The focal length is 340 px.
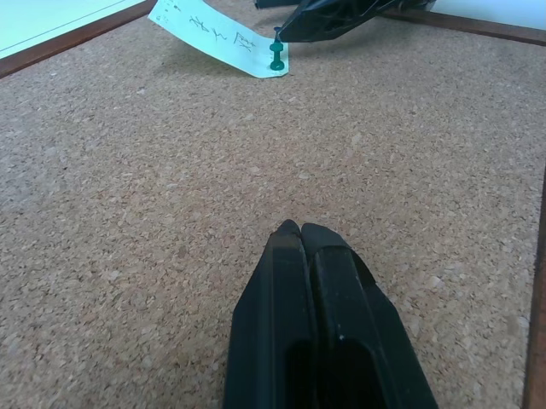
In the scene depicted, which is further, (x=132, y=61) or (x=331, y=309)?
(x=132, y=61)

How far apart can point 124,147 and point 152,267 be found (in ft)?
0.210

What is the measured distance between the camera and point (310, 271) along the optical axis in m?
0.076

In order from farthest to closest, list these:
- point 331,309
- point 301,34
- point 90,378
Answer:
point 301,34
point 90,378
point 331,309

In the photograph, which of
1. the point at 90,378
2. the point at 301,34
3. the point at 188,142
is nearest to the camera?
the point at 90,378

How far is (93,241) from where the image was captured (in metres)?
0.111

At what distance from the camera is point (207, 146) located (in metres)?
0.142

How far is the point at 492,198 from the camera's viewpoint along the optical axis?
0.121m

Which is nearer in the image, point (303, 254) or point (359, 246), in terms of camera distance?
point (303, 254)

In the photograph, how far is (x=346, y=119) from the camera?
6.04 inches

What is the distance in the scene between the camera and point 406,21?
0.749 feet

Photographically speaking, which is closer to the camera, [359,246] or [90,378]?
[90,378]

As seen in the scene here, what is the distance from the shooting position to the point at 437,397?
81 mm

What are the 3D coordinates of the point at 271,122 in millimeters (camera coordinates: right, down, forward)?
(-1, -38, 152)

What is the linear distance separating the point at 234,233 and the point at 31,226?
2.80 inches

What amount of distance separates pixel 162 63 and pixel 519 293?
19.8cm

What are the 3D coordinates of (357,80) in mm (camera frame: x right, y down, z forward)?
(44, -67, 176)

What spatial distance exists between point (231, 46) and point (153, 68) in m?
0.045

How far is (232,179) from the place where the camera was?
12.9cm

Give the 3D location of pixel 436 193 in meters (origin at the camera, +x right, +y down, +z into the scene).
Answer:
(0.060, -0.005, 0.123)

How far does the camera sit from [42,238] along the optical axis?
0.367 ft

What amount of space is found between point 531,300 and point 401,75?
0.423 feet

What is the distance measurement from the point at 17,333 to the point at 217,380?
0.058m
